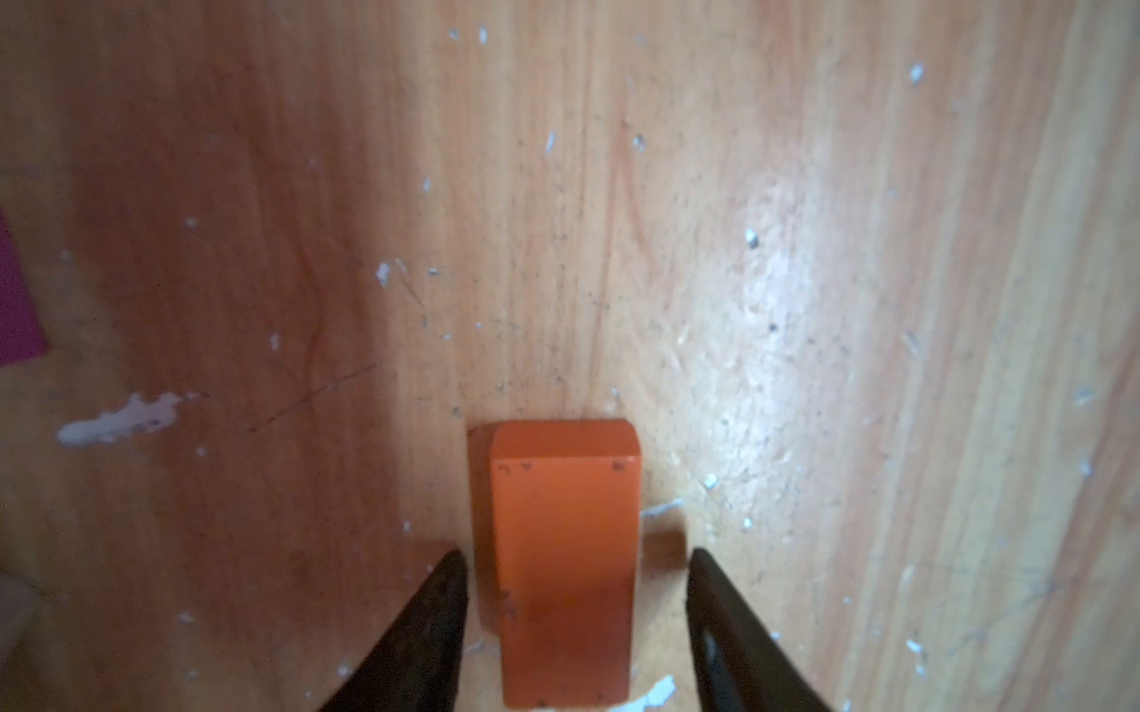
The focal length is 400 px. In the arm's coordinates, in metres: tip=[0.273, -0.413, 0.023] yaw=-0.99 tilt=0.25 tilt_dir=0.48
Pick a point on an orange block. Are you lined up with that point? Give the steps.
Orange block: pixel (564, 493)
Where the gripper would land: (577, 569)
Error right in the picture: about -0.003 m
Error up in the picture: about 0.027 m
Picture right, in the arm's axes = (cos(yaw), sin(yaw)) = (cos(-0.99), sin(-0.99)) = (0.549, -0.836)
Picture up, in the arm's axes = (-sin(yaw), cos(yaw)) = (0.836, 0.549)
Move = error right * picture right + error up * picture up = -0.003 * (0.549, -0.836) + 0.027 * (0.836, 0.549) = (0.021, 0.017) m
Goal = tip + move = (0.273, -0.413) + (0.021, 0.017) = (0.294, -0.396) m
Distance to move = sqrt(0.021^2 + 0.017^2) = 0.027 m
Lined up (within 0.02 m)? 0.027 >= 0.02, so no
